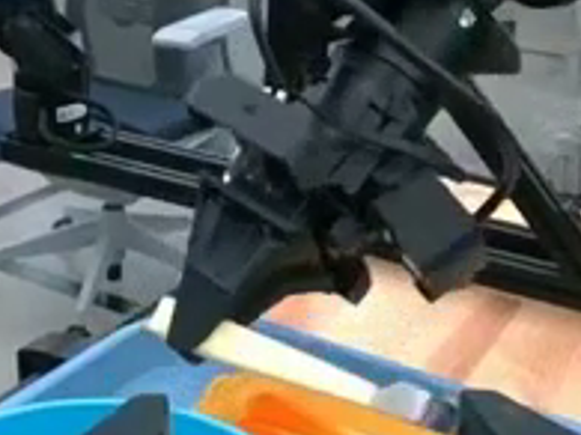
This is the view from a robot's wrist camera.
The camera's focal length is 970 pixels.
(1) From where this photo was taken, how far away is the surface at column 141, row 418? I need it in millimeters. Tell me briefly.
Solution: The estimated depth of the surface at column 141, row 418 from the camera is 96 mm.
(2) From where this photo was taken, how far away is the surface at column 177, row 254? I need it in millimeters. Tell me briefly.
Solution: The estimated depth of the surface at column 177, row 254 from the camera is 2429 mm.
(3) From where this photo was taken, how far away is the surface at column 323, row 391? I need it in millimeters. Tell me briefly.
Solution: The estimated depth of the surface at column 323, row 391 from the camera is 495 mm.
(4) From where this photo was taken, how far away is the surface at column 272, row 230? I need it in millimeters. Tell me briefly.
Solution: The estimated depth of the surface at column 272, row 230 from the camera is 424 mm.
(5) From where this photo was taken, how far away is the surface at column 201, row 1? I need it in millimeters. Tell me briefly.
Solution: The estimated depth of the surface at column 201, row 1 from the camera is 2185 mm.
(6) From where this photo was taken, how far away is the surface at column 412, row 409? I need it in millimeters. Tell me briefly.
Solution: The estimated depth of the surface at column 412, row 409 from the camera is 484 mm.
